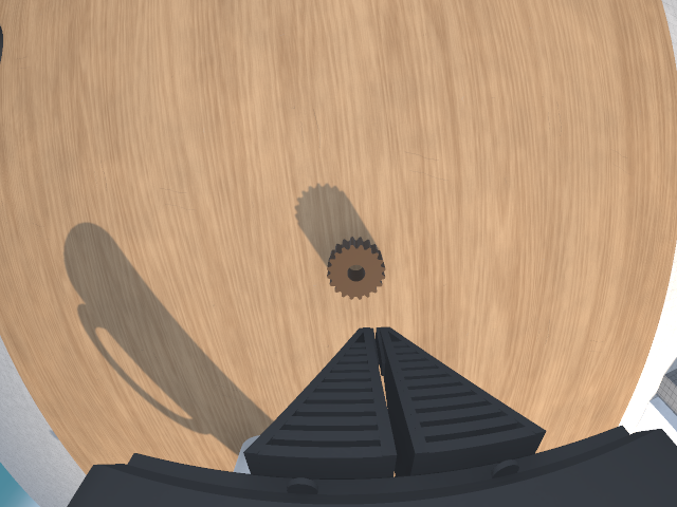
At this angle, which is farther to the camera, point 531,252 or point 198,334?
point 198,334

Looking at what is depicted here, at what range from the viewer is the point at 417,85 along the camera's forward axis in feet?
0.548

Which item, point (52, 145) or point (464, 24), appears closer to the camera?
point (464, 24)

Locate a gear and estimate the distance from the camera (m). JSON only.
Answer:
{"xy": [355, 278], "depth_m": 0.190}

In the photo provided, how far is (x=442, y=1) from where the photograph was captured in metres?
0.149

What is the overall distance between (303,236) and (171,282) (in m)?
0.100

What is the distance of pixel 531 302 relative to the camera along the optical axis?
8.07 inches

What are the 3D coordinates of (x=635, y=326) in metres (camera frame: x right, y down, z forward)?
(0.269, 0.067, 0.210)

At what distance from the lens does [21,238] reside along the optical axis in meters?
0.205

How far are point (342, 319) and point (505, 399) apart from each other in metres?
0.158

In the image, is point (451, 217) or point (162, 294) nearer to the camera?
point (451, 217)

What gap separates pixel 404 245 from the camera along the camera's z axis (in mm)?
196

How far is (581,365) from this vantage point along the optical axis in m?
0.222

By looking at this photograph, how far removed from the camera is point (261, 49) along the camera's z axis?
16.3 centimetres

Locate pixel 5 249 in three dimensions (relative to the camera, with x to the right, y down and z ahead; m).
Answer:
(-0.330, -0.004, 0.210)

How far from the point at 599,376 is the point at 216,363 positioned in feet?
1.103

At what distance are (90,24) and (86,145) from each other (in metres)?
0.094

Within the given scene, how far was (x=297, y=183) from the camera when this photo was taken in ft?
0.613
